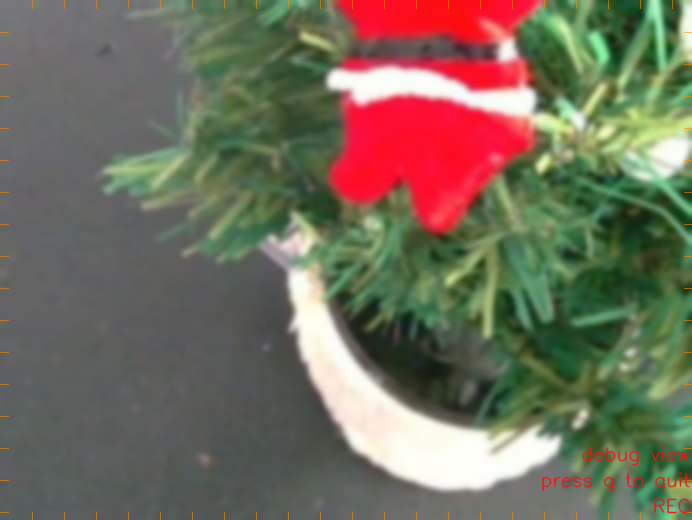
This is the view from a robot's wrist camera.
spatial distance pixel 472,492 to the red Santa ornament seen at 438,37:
24 cm
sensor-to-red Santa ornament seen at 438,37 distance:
14 cm
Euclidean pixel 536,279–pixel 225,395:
18 cm
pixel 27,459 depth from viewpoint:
34 cm
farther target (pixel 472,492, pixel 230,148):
pixel 472,492
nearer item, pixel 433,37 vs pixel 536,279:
pixel 433,37
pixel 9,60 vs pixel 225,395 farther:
pixel 9,60
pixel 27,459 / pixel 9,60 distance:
18 cm
